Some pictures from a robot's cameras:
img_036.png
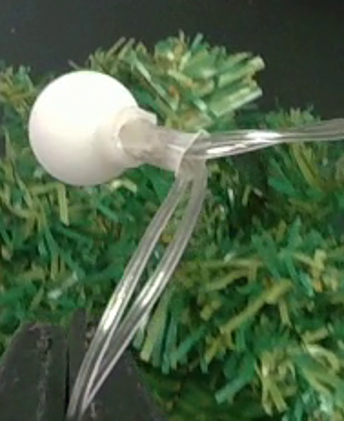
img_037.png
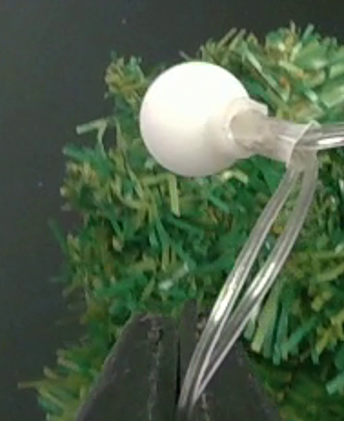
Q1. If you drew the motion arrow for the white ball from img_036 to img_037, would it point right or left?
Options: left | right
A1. right

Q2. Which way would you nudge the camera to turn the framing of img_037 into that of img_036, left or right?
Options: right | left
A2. right

